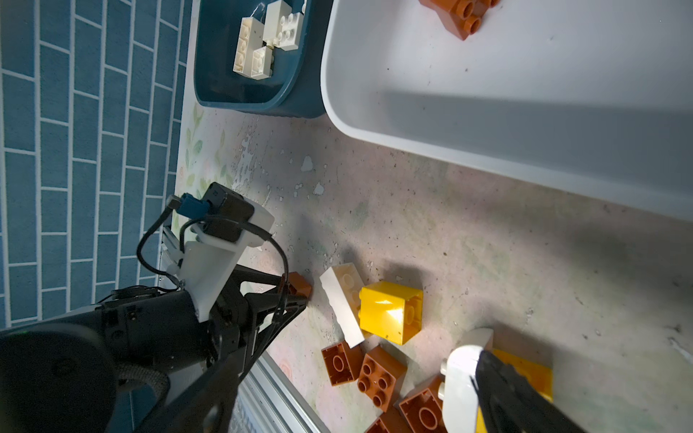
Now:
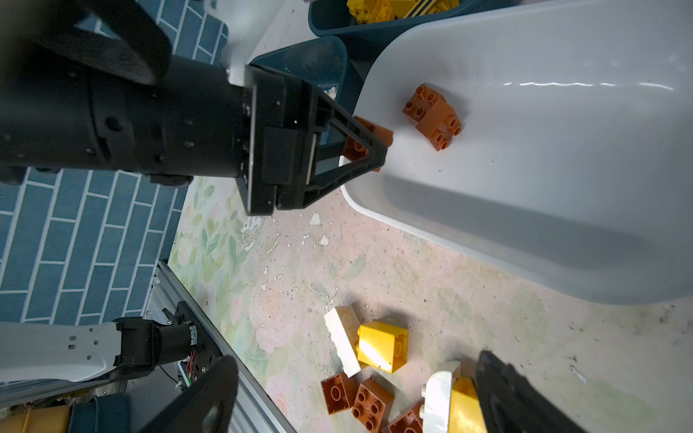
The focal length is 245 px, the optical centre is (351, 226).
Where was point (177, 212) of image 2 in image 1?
[172, 175]
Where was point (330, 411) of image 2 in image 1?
[333, 383]
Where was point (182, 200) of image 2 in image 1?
[175, 161]
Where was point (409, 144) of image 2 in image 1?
[422, 39]
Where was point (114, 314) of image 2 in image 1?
[128, 282]
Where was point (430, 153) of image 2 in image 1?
[451, 46]
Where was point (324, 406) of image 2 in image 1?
[327, 376]
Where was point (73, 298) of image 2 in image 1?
[84, 267]
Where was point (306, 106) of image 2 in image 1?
moved
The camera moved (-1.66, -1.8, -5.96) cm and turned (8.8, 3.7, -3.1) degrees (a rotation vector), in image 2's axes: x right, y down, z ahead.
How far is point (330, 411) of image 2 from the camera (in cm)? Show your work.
Match in image 1: (333, 383)
Lens distortion: small, but non-square pixels can throw off triangulation
Depth ≈ 26.4 cm
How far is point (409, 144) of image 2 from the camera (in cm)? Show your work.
Match in image 1: (422, 39)
Lens distortion: small, but non-square pixels can throw off triangulation
Depth ≈ 27.5 cm
